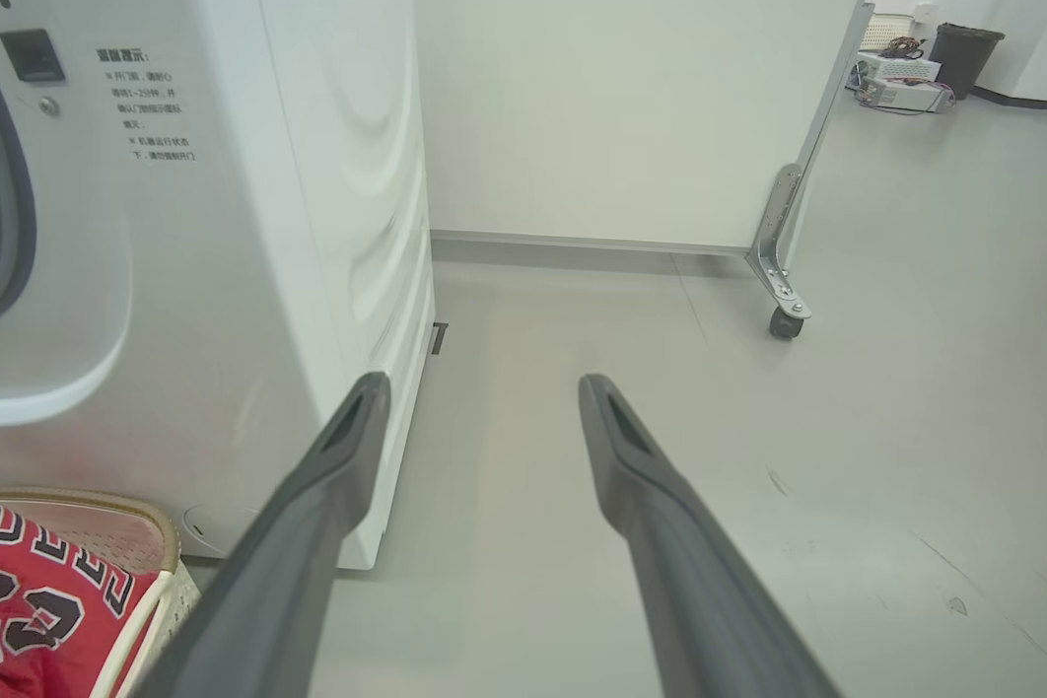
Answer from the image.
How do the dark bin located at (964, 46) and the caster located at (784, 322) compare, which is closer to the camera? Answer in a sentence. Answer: Comparing the dark bin located at (964, 46) with the caster located at (784, 322), the nearer to the camera is the caster.
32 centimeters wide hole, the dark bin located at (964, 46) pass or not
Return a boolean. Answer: true
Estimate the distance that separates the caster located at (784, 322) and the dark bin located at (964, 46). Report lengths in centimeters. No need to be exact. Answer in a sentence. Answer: Measured in 3D, the distance from the caster located at (784, 322) to the dark bin located at (964, 46) is 241 centimeters.
